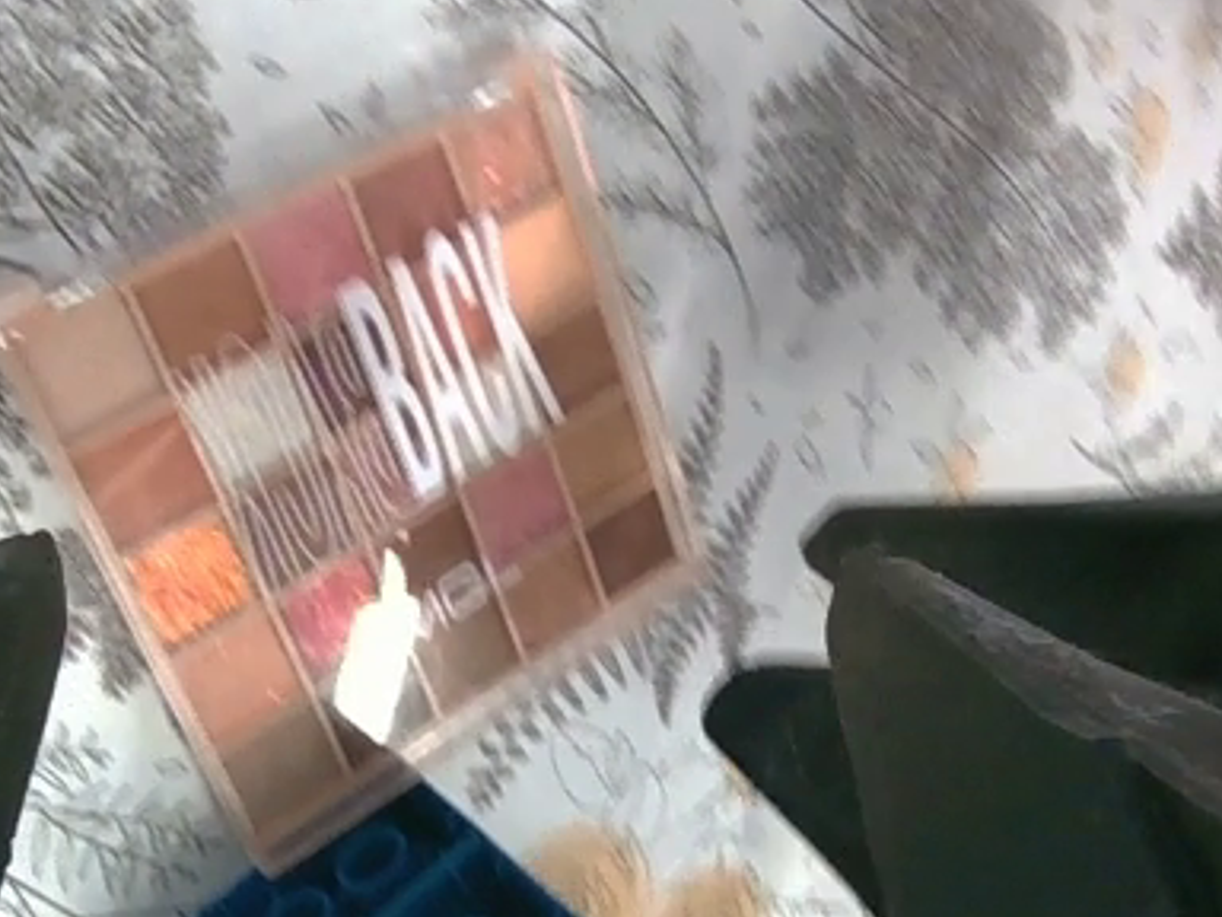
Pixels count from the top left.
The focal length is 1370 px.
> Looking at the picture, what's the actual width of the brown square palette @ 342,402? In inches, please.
4.1
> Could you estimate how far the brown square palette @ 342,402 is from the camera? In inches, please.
9.1
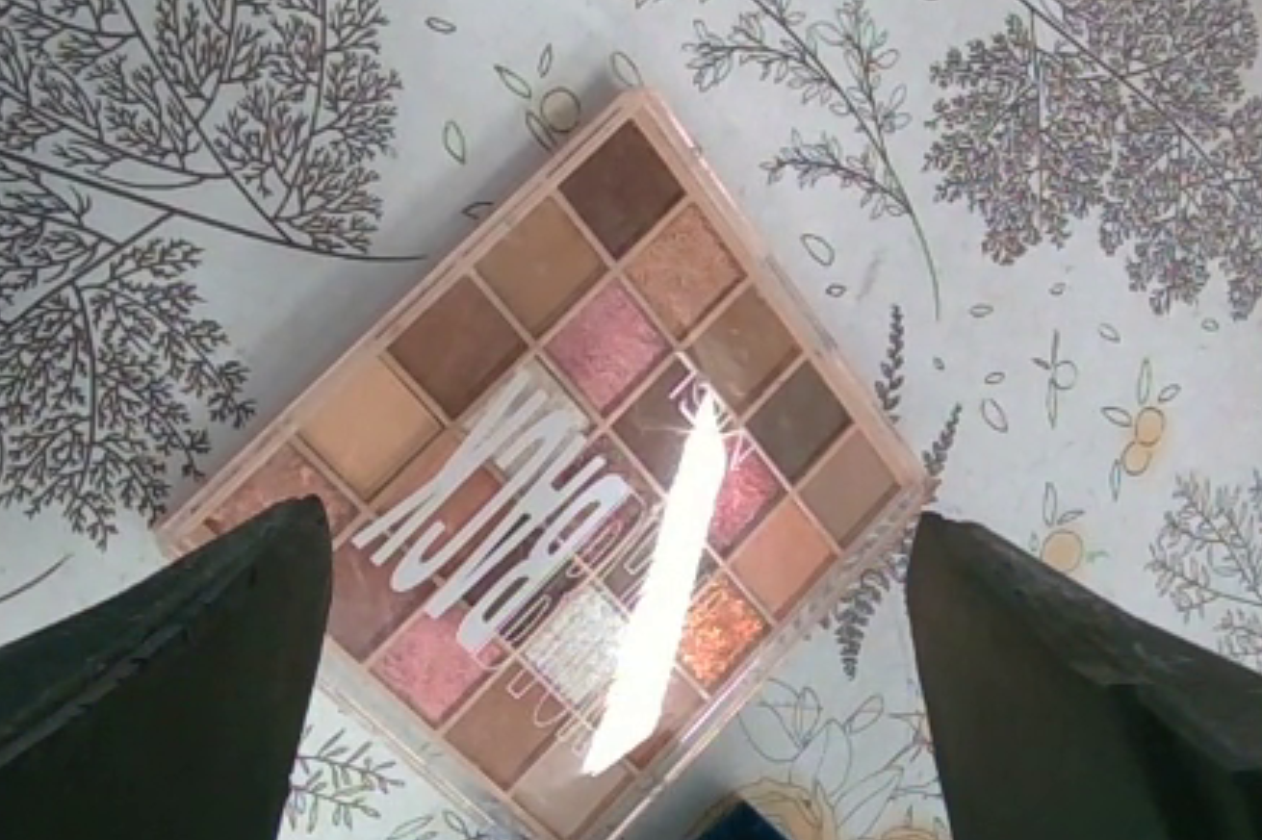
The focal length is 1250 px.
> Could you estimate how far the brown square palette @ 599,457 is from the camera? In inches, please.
8.6
